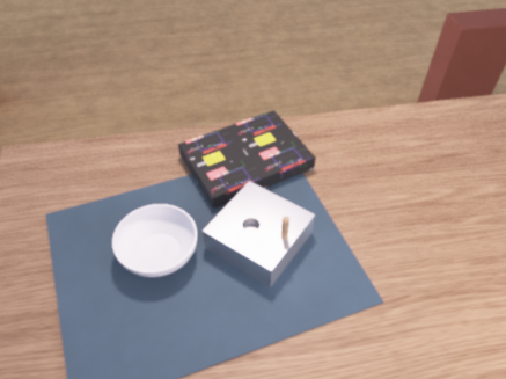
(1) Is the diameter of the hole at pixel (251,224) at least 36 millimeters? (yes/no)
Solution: no
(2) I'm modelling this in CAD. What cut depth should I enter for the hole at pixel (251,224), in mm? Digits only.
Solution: 11
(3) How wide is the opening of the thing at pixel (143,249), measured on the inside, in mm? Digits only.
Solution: 82
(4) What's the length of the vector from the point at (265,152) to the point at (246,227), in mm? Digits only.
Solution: 117
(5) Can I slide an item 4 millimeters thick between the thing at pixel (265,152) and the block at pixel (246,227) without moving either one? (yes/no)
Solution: yes
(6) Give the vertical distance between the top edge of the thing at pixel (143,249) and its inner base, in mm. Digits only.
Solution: 26
